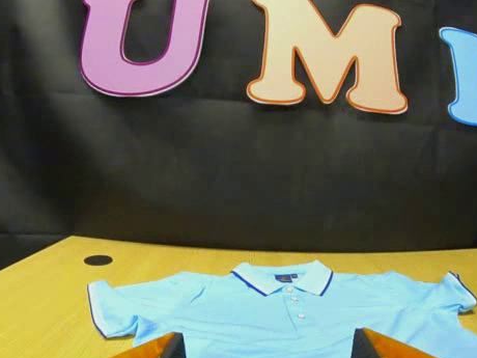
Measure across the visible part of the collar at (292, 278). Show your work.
Real size ≈ 14.4 cm
Opposite edges: (237, 278), (331, 278)
Size in the image = 331 − 237 = 94 px
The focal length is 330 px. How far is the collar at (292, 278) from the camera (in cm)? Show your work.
Distance = focal length × real size / size in the image = 330 × 14.4 / 94 = 50.6 cm
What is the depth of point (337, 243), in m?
0.678
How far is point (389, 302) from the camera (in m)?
0.411
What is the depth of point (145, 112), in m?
0.614
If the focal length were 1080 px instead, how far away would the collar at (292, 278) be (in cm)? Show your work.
Distance = focal length × real size / size in the image = 1080 × 14.4 / 94 = 165.4 cm
